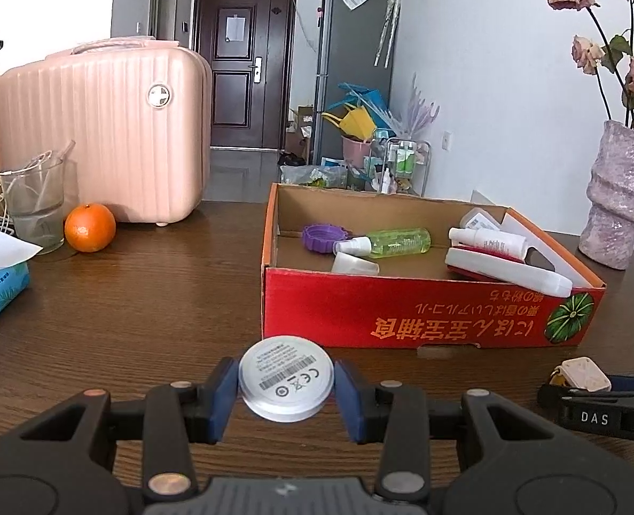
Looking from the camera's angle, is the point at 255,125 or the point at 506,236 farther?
the point at 255,125

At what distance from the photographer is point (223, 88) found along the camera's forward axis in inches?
170.88

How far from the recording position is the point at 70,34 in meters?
2.024

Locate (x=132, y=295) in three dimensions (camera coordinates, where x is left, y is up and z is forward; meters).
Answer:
(0.178, -0.036, 0.358)

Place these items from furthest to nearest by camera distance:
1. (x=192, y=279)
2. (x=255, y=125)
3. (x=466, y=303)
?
(x=255, y=125) > (x=192, y=279) > (x=466, y=303)

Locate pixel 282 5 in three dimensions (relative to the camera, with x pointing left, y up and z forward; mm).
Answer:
(348, 2919, 3945)

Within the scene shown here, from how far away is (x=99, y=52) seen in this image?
395 mm

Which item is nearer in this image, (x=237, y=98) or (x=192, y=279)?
(x=192, y=279)

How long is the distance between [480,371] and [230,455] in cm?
21.3

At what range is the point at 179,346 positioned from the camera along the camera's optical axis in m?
0.300

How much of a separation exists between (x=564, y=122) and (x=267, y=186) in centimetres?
266.8

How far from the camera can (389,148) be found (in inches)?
78.18

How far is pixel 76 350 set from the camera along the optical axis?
274mm

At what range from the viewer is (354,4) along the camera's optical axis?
2.548m

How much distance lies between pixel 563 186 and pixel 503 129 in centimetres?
42.1

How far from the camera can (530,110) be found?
114.8cm

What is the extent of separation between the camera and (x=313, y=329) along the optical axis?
0.309 meters

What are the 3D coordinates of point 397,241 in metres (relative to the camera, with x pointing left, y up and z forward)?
(-0.097, 0.019, 0.479)

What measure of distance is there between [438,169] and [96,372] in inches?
76.73

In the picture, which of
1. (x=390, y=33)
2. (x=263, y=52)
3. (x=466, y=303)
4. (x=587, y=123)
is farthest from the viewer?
(x=263, y=52)

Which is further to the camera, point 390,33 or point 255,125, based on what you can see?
point 255,125

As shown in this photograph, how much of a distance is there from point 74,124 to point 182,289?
0.268 meters

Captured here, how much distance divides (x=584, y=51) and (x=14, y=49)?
3228 millimetres
